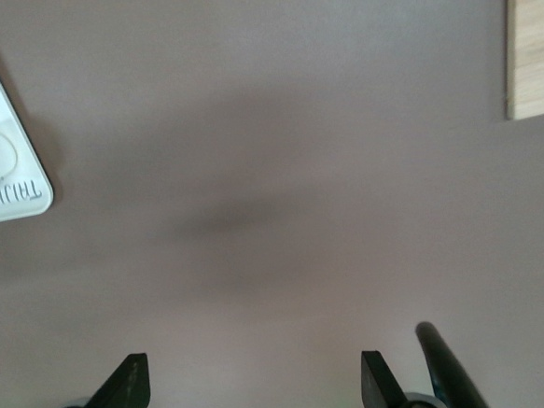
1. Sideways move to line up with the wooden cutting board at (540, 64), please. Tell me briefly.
28.4cm right, more or less.
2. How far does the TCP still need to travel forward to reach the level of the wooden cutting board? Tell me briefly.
Around 22.8cm forward.
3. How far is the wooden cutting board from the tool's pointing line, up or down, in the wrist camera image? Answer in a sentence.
Jog 20.0cm up.
